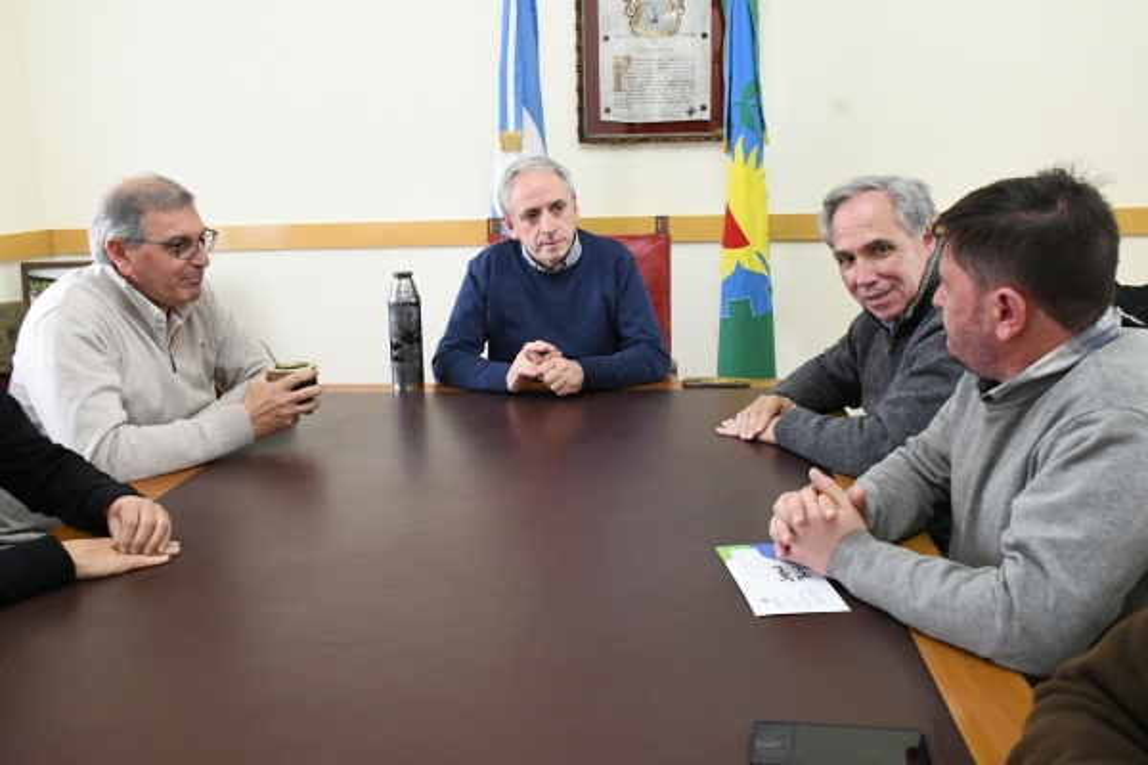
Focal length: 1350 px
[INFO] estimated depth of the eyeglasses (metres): 2.69
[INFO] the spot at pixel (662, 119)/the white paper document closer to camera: white paper document
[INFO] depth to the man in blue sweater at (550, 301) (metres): 3.32
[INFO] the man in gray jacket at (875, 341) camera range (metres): 2.72
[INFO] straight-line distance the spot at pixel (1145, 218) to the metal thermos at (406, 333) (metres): 2.51
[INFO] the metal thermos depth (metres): 3.06
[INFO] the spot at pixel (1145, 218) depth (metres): 4.24
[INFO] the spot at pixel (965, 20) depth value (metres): 4.19
